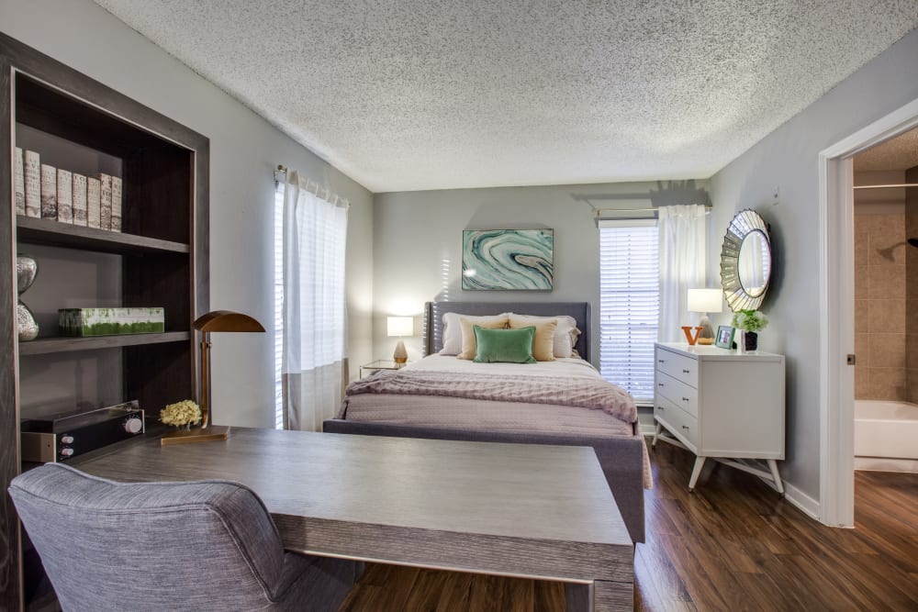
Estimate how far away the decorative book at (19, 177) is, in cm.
131.4
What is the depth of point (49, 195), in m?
1.411
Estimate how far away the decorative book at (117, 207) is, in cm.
167.4
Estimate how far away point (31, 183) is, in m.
1.348
